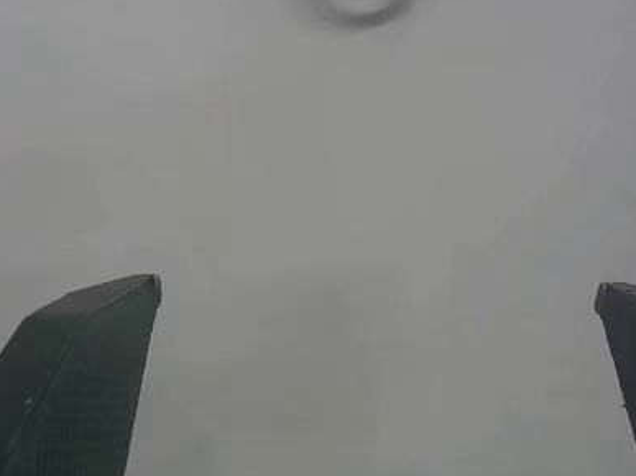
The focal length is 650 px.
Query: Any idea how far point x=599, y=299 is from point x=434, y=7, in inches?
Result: 5
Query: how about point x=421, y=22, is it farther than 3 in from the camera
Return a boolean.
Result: True
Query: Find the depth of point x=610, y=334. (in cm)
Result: 9
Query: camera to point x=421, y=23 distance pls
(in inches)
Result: 8
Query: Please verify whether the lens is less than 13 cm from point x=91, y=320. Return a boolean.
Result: True
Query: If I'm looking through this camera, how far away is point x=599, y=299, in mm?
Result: 99
